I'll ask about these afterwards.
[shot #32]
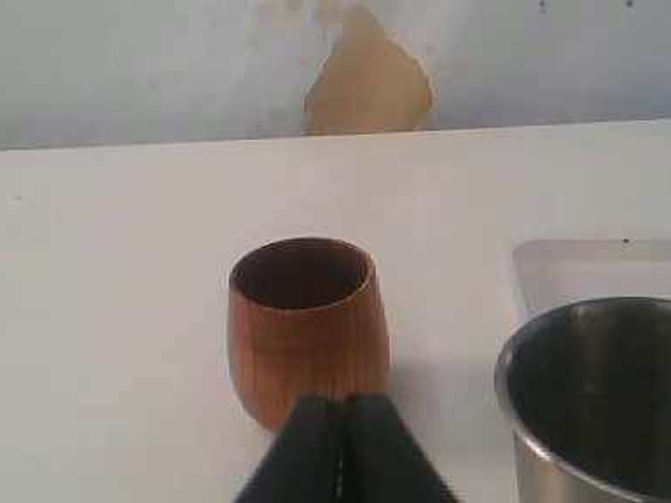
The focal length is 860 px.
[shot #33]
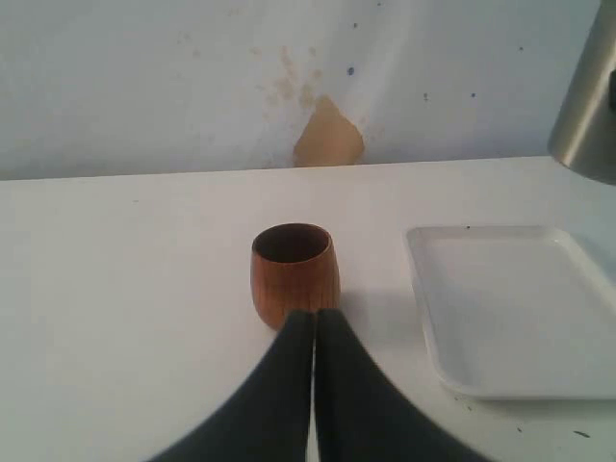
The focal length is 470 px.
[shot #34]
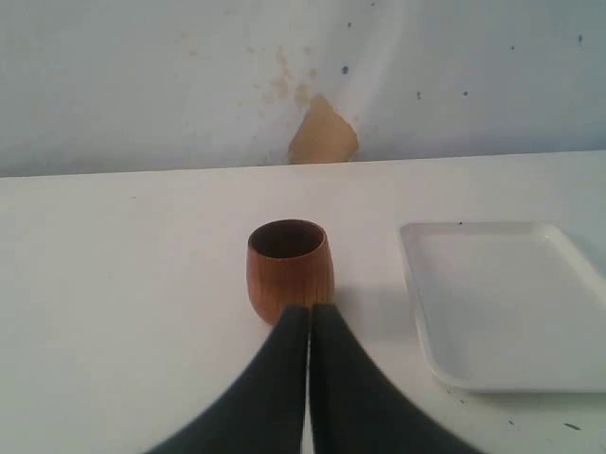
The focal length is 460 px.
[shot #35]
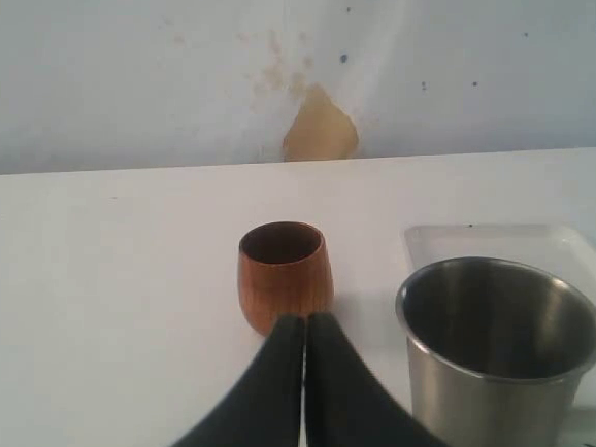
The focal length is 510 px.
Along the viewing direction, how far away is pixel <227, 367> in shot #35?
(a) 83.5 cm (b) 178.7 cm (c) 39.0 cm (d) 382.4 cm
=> (c) 39.0 cm
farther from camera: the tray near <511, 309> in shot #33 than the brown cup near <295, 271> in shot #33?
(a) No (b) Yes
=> (b) Yes
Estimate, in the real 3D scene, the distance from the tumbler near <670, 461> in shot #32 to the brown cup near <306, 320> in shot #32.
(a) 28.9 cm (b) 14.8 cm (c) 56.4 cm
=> (b) 14.8 cm
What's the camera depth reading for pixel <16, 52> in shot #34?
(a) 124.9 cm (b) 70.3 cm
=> (b) 70.3 cm
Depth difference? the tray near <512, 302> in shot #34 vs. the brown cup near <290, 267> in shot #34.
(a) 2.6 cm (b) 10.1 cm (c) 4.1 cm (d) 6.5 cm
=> (d) 6.5 cm
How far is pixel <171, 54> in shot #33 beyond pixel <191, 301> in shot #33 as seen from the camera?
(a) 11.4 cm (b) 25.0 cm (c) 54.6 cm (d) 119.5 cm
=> (b) 25.0 cm
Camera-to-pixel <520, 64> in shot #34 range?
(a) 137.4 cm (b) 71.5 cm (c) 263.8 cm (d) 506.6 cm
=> (b) 71.5 cm
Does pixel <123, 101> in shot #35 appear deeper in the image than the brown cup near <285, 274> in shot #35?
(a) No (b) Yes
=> (b) Yes
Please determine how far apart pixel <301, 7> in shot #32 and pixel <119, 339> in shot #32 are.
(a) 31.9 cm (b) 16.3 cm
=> (a) 31.9 cm
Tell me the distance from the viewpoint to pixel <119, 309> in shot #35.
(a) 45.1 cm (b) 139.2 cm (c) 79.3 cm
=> (a) 45.1 cm
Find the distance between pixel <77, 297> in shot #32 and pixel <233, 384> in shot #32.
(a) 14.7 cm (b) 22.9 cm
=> (a) 14.7 cm
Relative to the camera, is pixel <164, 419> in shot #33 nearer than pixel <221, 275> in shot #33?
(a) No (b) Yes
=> (b) Yes
